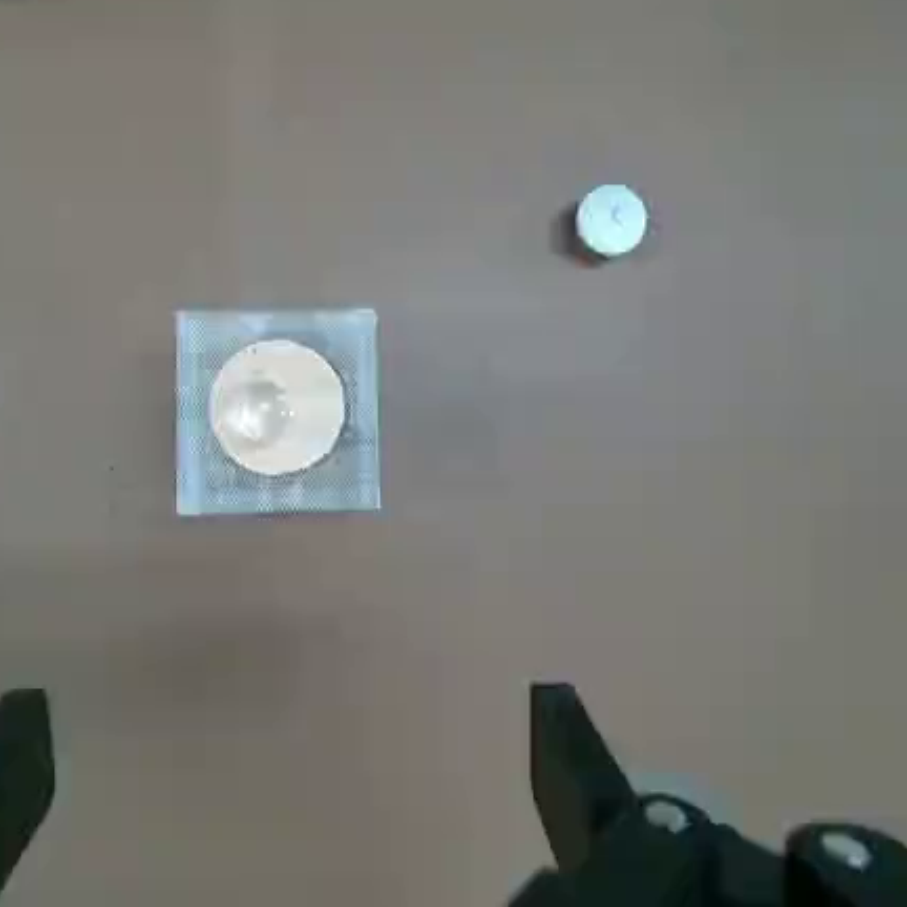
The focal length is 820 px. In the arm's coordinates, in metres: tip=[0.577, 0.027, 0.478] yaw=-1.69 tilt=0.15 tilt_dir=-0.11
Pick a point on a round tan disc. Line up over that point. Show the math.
Round tan disc: pixel (278, 397)
Going straight down, the gripper lands at: (332, 511)
Gap right in the picture ≈ -0.033 m
Gap up in the picture ≈ 0.071 m
Picture right, in the arm's axes = (cos(yaw), sin(yaw)) = (cos(-1.69), sin(-1.69)) = (-0.119, -0.993)
Picture up, in the arm's axes = (-sin(yaw), cos(yaw)) = (0.993, -0.119)
Move = gap right × picture right + gap up × picture up = -0.033 × (-0.119, -0.993) + 0.071 × (0.993, -0.119) = (0.074, 0.024) m
Target = tip + move = (0.577, 0.027) + (0.074, 0.024) = (0.651, 0.051) m
Length of the move = √(0.074² + 0.024²) = 0.078 m
Lined up to begin with (within 0.02 m)? 0.078 ≥ 0.02, so no
